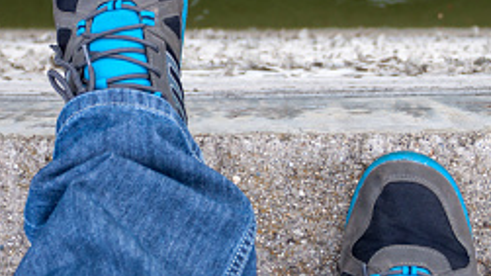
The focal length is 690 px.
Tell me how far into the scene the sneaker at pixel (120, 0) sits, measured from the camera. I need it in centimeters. 59 cm
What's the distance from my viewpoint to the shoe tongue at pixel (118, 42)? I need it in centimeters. 57 cm
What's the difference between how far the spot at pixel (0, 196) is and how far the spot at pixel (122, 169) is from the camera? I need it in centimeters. 10 cm
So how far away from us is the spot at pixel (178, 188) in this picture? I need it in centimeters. 44 cm
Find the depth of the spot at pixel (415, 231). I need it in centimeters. 58 cm
